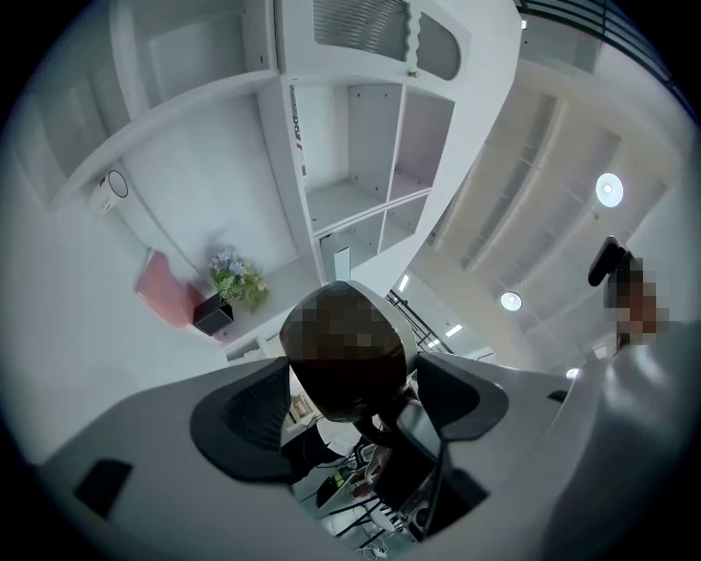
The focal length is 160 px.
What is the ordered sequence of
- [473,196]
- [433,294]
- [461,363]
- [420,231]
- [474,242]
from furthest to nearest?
[433,294], [474,242], [473,196], [420,231], [461,363]

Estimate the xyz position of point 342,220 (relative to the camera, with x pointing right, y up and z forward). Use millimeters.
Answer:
(-32, 188, 523)

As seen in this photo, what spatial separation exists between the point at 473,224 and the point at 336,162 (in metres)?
5.33

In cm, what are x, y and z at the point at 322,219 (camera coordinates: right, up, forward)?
(-9.7, 19.3, 52.2)

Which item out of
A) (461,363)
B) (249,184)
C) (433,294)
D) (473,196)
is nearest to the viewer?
(461,363)

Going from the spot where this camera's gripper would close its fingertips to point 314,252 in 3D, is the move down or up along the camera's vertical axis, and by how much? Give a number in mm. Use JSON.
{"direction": "up", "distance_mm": 140}

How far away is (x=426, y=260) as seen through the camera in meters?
6.04

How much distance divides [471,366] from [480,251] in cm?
595.0

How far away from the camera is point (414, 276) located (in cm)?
613.6

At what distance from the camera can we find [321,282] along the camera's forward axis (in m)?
0.68

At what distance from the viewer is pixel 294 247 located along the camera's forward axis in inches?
30.47

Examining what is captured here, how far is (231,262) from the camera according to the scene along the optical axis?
0.52m

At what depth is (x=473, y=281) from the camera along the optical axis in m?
4.95

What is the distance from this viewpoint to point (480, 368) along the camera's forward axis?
72mm

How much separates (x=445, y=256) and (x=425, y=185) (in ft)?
19.29

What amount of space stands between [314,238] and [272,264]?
37.8 centimetres

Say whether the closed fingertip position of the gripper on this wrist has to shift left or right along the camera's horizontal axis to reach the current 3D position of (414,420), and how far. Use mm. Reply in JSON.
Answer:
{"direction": "right", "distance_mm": 33}

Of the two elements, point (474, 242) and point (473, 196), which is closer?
point (473, 196)

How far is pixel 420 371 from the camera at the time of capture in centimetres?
10.3

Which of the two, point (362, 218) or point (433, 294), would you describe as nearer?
point (362, 218)

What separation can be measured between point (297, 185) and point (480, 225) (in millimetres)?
5544

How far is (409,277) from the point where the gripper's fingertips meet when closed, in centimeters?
656.2

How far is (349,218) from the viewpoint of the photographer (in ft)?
1.76

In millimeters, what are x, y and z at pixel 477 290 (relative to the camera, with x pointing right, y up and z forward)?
(4268, -434, 4872)

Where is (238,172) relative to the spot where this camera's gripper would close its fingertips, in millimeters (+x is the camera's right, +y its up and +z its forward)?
(-372, 392, 304)

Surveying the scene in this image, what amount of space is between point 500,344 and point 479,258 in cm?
308.0

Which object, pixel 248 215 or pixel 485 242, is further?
pixel 485 242
